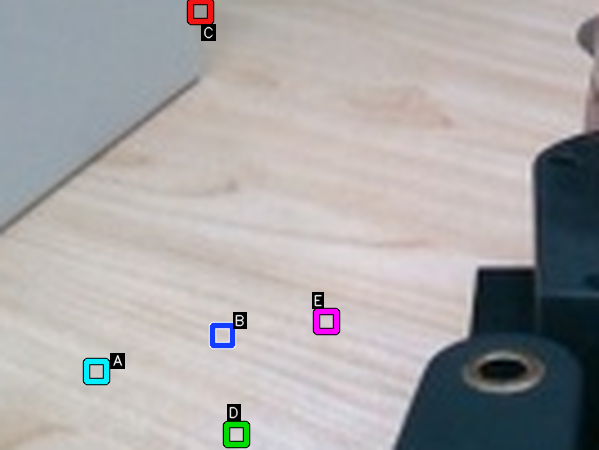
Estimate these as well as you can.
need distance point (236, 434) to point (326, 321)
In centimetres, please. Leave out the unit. 4.2
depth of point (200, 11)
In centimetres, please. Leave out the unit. 41.2
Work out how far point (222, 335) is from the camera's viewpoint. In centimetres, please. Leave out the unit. 27.0
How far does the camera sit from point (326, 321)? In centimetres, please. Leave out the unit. 27.1
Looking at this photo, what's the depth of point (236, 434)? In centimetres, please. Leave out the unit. 24.4
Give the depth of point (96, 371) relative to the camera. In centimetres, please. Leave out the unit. 26.5
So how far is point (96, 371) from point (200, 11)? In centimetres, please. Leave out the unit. 19.1
